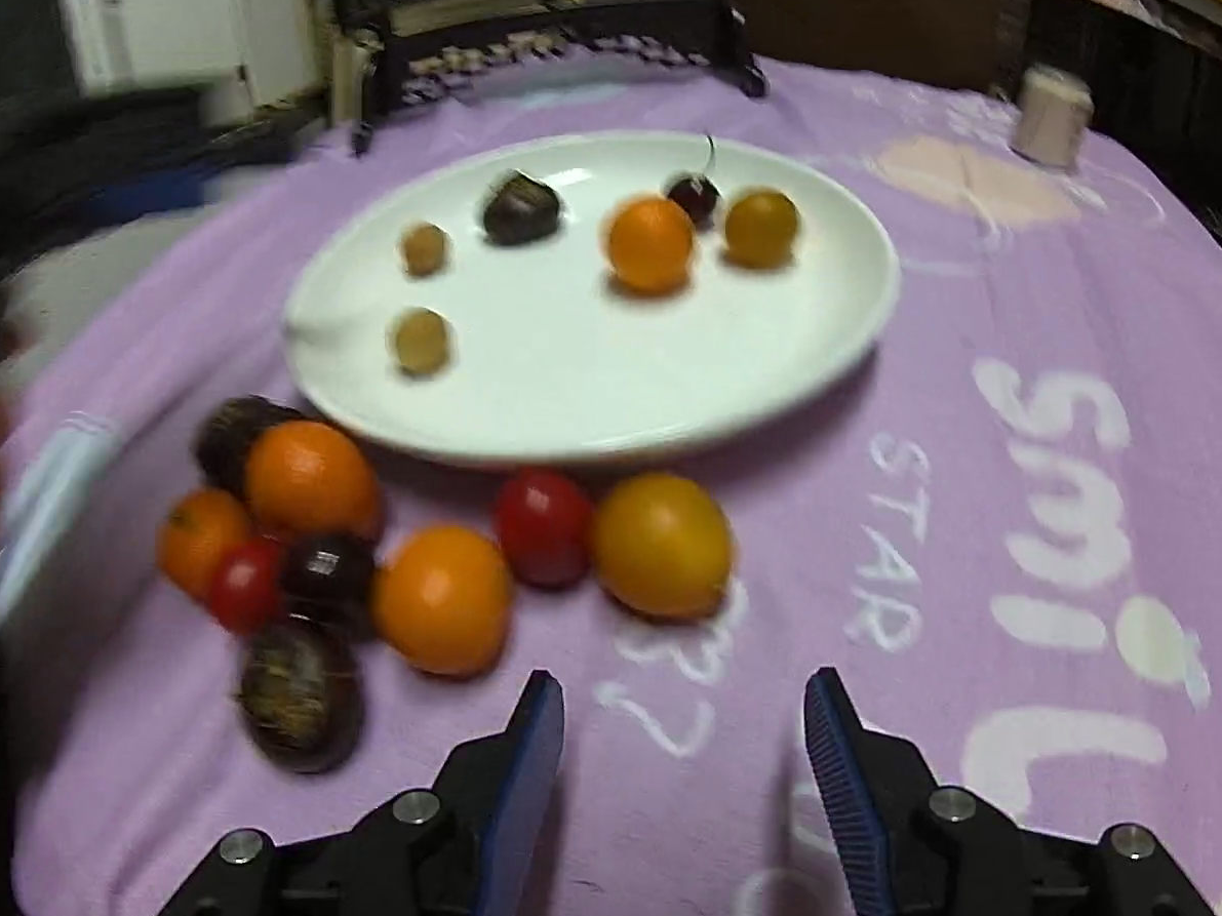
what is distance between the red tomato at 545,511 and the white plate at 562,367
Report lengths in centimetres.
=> around 8.7cm
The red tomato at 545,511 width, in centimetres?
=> around 2.5cm
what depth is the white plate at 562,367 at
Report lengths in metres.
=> around 0.227m
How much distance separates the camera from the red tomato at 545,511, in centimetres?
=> around 16.0cm
